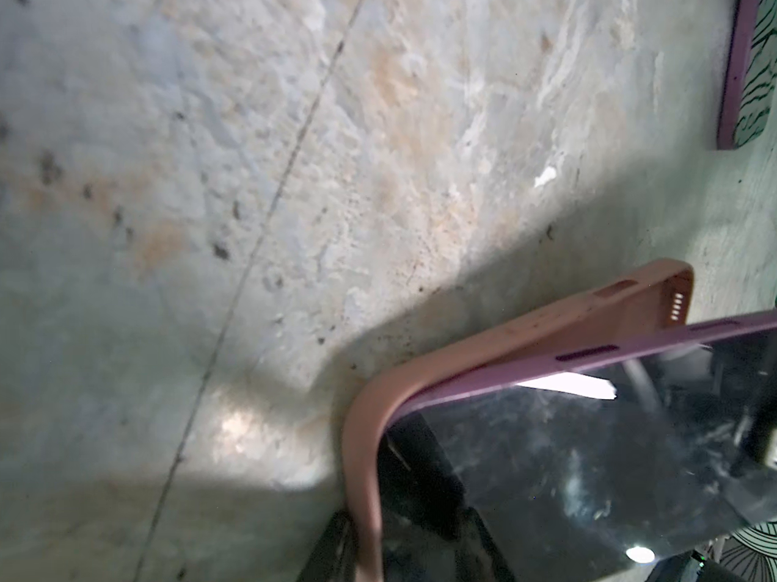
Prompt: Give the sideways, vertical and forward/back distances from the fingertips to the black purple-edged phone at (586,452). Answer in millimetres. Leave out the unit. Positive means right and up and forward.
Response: (48, 7, 14)

